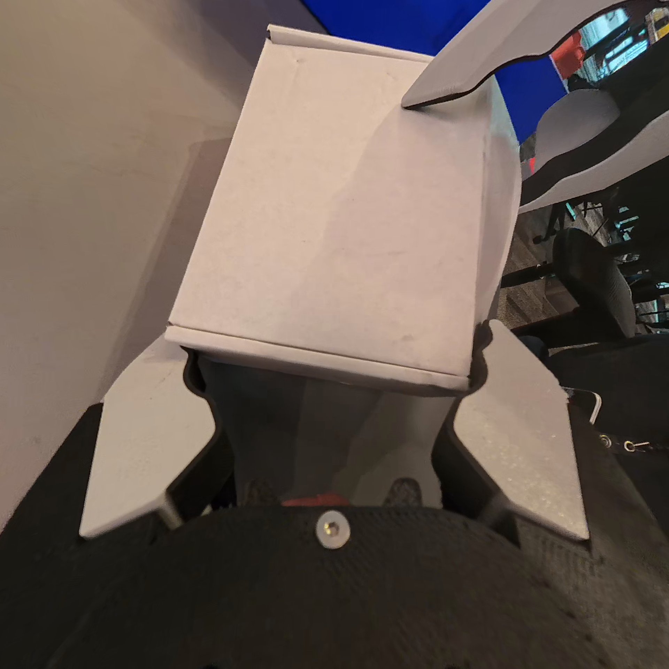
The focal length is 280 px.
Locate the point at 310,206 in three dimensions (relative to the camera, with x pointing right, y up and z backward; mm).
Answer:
(-9, 49, -108)

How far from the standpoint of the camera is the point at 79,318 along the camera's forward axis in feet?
0.376

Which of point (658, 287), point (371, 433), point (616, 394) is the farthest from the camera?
point (658, 287)

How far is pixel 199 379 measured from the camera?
0.325 ft

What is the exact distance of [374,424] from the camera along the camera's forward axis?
191mm

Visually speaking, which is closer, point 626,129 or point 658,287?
point 626,129

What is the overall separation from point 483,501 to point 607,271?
37.2 cm

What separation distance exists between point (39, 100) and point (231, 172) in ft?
0.296

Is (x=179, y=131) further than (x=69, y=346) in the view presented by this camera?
Yes

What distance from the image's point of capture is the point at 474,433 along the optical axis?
0.228 ft

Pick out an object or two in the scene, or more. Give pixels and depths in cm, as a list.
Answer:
- grey blade (470,76): 10.6 cm
- table (72,181): 12.0 cm

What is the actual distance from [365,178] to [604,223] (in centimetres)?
414.6

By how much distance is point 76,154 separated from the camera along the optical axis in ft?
0.400

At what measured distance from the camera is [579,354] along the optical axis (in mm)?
303

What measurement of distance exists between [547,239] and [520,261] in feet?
1.960

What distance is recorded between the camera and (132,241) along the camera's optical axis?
0.129 meters

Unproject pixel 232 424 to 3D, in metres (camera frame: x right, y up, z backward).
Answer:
(-0.051, -0.045, -0.141)

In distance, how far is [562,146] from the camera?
146 mm
